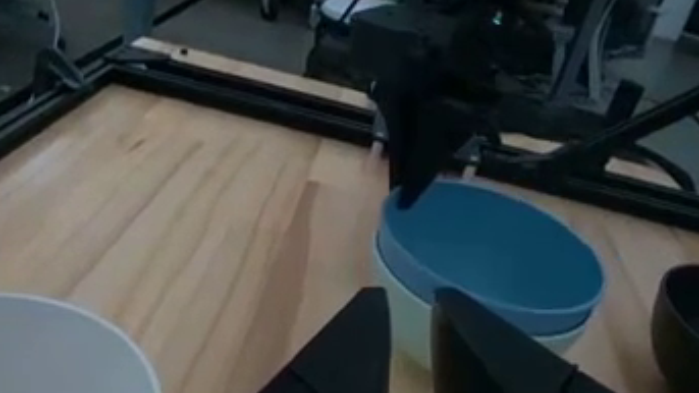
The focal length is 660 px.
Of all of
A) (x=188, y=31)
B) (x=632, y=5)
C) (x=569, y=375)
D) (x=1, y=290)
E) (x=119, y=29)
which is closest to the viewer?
(x=569, y=375)

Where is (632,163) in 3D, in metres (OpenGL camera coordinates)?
(0.399, 0.046, -0.921)

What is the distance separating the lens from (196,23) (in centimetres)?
421.3

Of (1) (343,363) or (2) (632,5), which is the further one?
(2) (632,5)

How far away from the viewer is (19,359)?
1.054ft

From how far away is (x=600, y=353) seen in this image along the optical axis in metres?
0.515

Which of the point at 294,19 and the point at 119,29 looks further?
the point at 294,19

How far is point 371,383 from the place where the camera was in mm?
71

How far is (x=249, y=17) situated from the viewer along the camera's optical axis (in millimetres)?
4586

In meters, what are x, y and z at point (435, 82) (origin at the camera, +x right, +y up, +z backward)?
(0.053, 0.070, -0.406)

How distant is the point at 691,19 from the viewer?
5.292 m

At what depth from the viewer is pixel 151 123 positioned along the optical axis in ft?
2.286

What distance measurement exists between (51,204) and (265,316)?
7.85 inches

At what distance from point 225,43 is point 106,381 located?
12.644 ft

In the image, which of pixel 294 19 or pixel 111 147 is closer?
pixel 111 147

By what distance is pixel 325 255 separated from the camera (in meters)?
0.549

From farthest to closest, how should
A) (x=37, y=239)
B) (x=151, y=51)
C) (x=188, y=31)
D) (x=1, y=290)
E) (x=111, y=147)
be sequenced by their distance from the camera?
(x=188, y=31), (x=151, y=51), (x=111, y=147), (x=37, y=239), (x=1, y=290)

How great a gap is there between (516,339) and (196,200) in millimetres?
519

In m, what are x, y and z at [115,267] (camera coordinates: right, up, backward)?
(-0.165, -0.050, -0.466)

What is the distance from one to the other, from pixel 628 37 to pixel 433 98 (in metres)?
4.919

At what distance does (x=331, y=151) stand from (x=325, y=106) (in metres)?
0.096

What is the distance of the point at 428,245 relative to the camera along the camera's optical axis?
0.470 meters

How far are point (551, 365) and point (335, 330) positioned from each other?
0.091ft
